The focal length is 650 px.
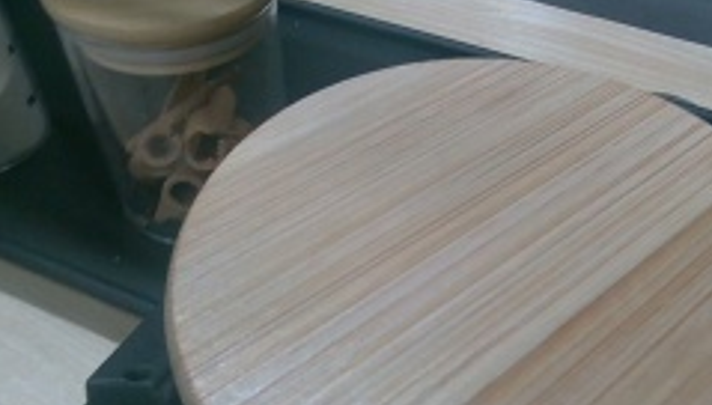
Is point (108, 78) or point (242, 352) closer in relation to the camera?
point (242, 352)

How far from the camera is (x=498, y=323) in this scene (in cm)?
6.9

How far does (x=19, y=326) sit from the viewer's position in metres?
0.218

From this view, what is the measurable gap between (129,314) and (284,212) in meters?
0.152

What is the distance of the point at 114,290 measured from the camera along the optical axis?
20.8 cm

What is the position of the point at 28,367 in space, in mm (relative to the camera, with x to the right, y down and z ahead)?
(-101, 52, 206)

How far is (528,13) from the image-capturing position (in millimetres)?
363

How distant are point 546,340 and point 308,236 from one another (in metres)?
0.031

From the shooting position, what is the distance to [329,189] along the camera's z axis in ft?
0.277

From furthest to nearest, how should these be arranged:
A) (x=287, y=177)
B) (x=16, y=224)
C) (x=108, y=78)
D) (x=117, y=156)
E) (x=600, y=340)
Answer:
(x=16, y=224) → (x=117, y=156) → (x=108, y=78) → (x=287, y=177) → (x=600, y=340)

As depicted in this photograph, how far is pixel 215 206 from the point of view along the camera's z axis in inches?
3.28

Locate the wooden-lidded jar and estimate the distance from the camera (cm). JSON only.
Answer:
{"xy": [510, 332], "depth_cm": 6.8}

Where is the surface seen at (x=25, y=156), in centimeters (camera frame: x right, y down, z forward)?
(-12.3, -1.7, 25.6)

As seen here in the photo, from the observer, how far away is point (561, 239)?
76 mm

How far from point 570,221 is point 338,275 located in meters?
0.029

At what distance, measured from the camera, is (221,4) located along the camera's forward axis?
17.5 cm

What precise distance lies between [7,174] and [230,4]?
0.424 feet

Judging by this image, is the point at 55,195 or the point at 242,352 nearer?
the point at 242,352
